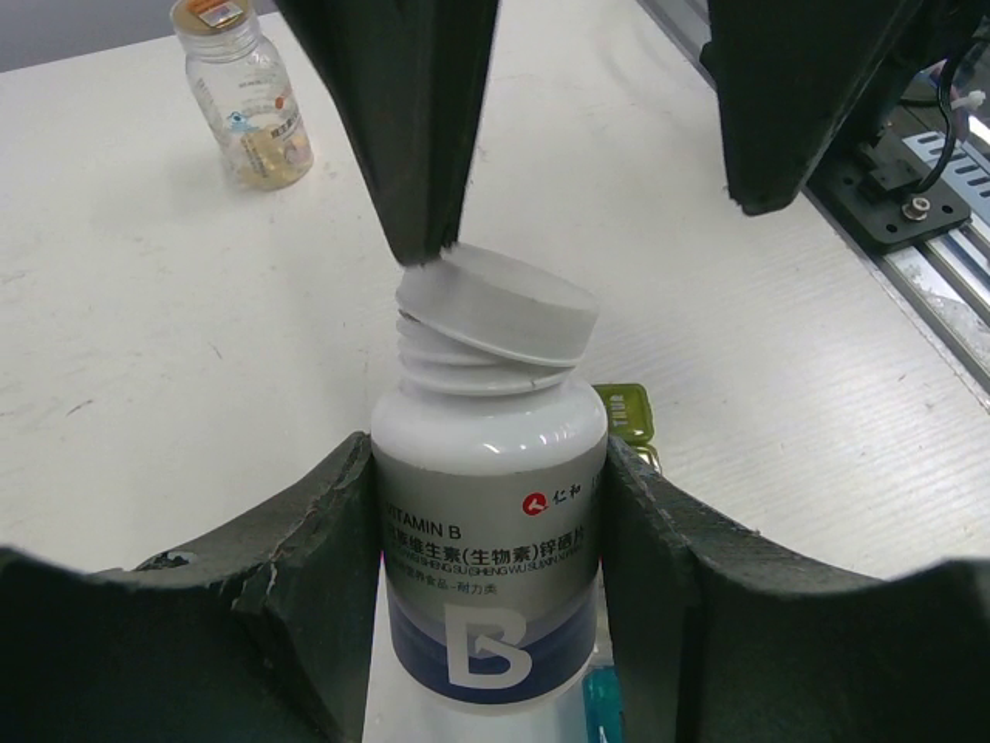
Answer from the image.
> Does the width of the white bottle near column 486, row 437 exceed 9 centimetres?
nope
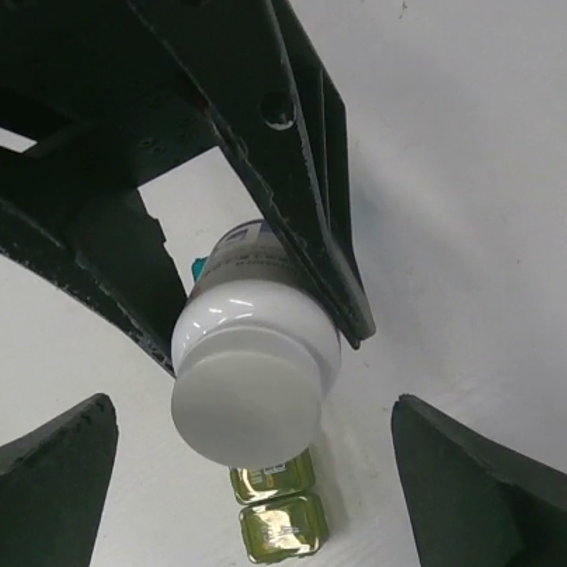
> Does the width of the cap near column 247, row 396 exceed 2 centimetres?
yep
